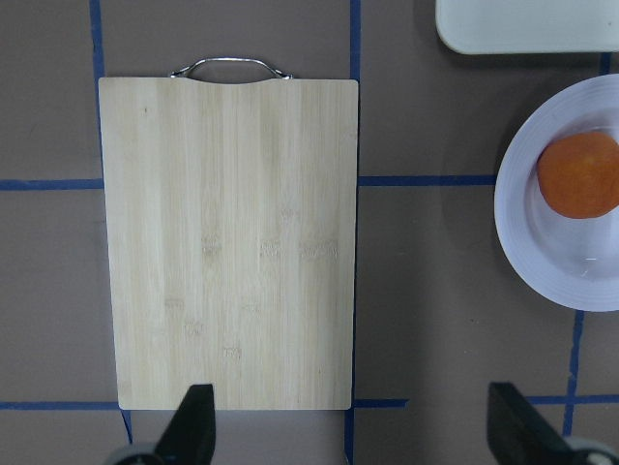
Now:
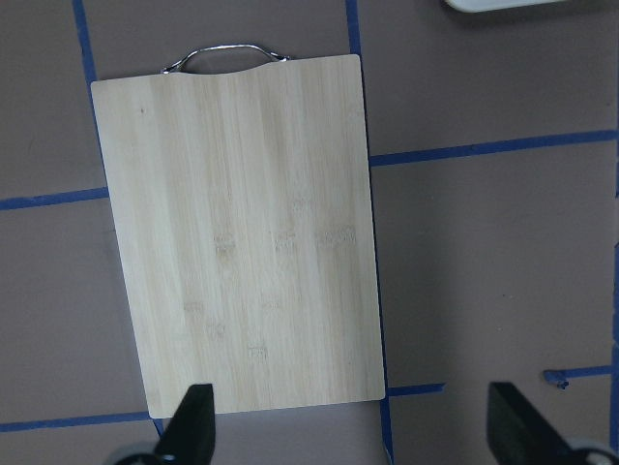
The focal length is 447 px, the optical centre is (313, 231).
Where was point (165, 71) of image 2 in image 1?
[173, 75]
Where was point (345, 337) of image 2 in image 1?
[318, 346]
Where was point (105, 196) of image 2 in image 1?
[100, 187]
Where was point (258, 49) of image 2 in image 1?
[263, 65]
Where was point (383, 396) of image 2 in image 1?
[349, 407]
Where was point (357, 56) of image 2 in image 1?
[356, 82]
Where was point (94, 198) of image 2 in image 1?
[88, 188]
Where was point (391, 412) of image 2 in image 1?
[355, 423]
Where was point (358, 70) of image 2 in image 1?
[355, 95]
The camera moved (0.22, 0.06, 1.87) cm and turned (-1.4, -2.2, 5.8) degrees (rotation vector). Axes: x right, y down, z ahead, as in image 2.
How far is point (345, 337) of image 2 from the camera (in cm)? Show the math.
In image 1: (318, 346)
Lens distortion: small
Without the rotation = (318, 346) rotated by (1.4, 2.2, -5.8) degrees = (346, 333)
Parallax in y = 333 - 337 = -4 px, too small to triangulate
Depth by eye ≈ 44.1 cm
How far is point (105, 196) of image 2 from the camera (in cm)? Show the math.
In image 1: (100, 187)
Lens distortion: small
Without the rotation = (100, 187) rotated by (1.4, 2.2, -5.8) degrees = (116, 197)
Parallax in x = 116 - 105 = 11 px
Pixels from centre = 116 - 313 = -197 px
Depth = (focal length · move right - pixels from centre · move ahead) / parallax = (447 · 0.22 - (-197) · 1.87) / 11 = (98.34 - (-368.39)) / 11 = 466.73 / 11 = 42.4 cm
